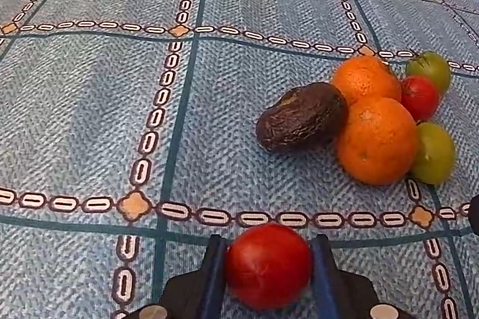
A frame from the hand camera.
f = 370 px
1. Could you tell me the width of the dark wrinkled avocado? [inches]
1.0
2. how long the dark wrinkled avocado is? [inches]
1.6
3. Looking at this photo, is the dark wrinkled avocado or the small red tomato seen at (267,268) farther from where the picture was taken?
dark wrinkled avocado
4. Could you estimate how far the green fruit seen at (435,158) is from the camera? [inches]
6.3
